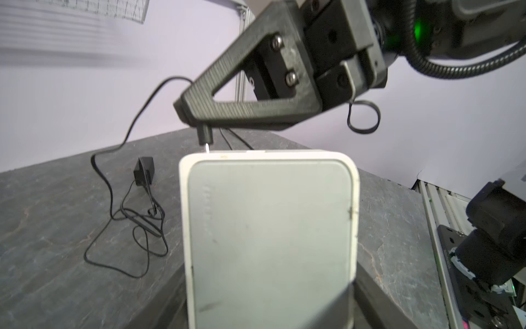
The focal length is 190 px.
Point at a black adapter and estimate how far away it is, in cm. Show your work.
Location: (148, 170)
Endpoints: (143, 156), (143, 186)
Apparent span = 186 - 156 = 30 px
Actual span ≈ 6.3 cm
Depth = focal length · actual span / apparent span = 190 · 6.3 / 30 = 39.9 cm
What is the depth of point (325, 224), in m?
0.072
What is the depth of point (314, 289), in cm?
7.4
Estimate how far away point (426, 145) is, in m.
0.561
